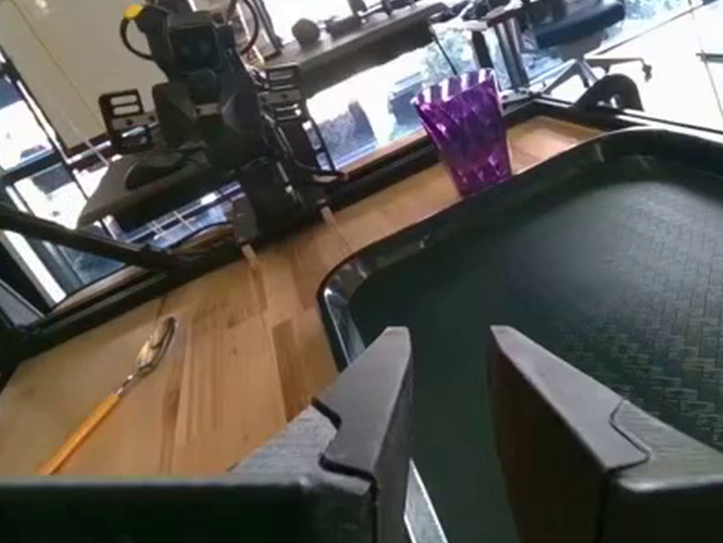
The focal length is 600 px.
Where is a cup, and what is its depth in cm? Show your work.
Location: (457, 103)
Edges: (438, 146), (501, 118)
Size in pixels = √((501 - 438)² + (146 - 118)²) = 69 px
Real size ≈ 6.9 cm
Depth = focal length · real size / size in pixels = 600 · 6.9 / 69 = 60.0 cm
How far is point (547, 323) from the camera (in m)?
0.400
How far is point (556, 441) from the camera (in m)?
0.072
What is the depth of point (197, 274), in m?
0.748
